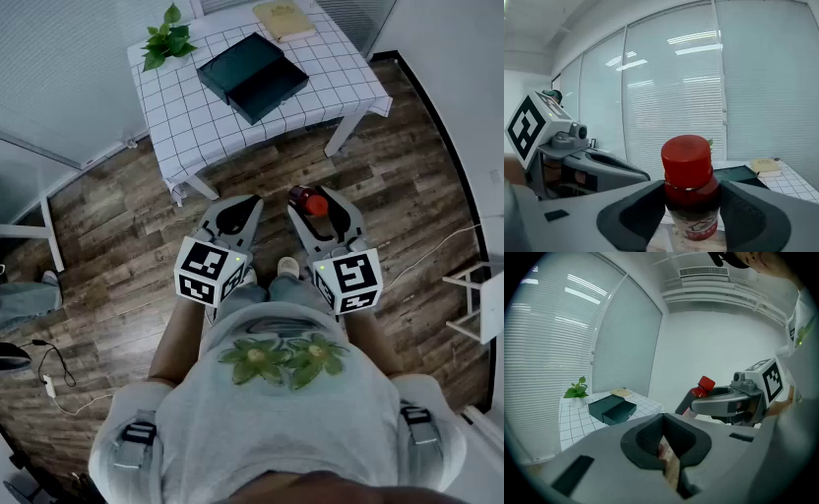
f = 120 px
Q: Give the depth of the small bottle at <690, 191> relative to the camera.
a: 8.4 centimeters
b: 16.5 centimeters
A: a
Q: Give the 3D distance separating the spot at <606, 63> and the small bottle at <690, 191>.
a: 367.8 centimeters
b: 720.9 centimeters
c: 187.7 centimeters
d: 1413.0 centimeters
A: c
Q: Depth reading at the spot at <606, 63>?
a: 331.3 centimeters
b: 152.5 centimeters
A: b
